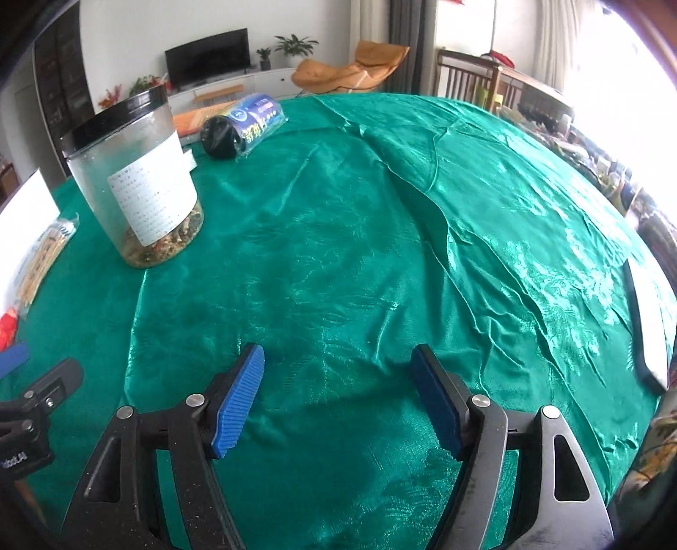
Looking at this photo, what's the depth of the spot at (366, 347)? In inches, please.

5 inches

What is the depth value of the spot at (298, 435)? In inches, please.

4 inches

How far are the spot at (453, 430) and the spot at (309, 211) from each other? In inches, please.

7 inches

Can you tell me which is farther away, the spot at (428, 364) or the spot at (127, 271)?

the spot at (127, 271)

From the camera, how far is the spot at (465, 302)? In inches, please.

5 inches

